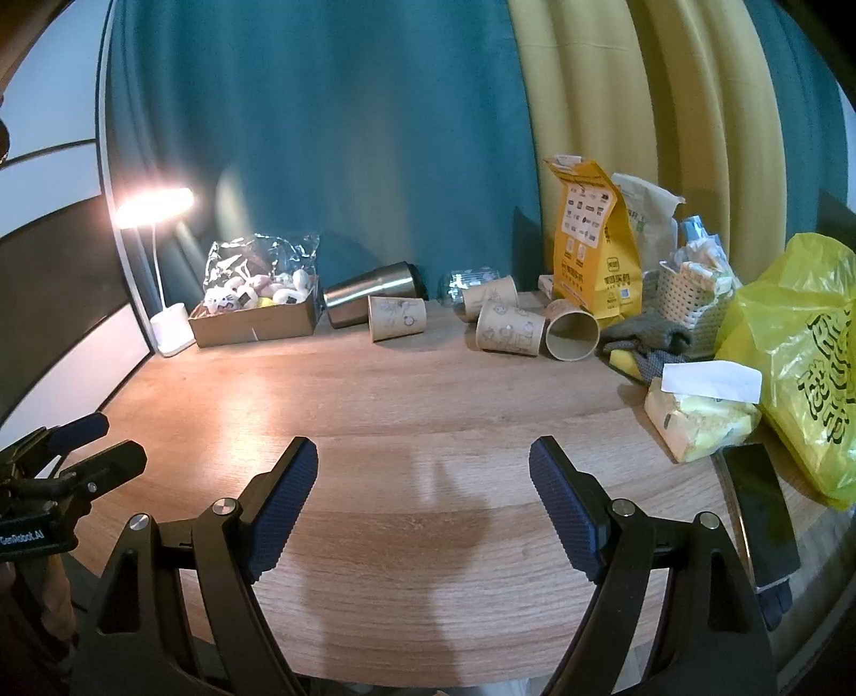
Measured across, the cup @ (509, 330) comes to 3 in.
Seen from the camera, the cup @ (509, 330) lies at a depth of 16 in.
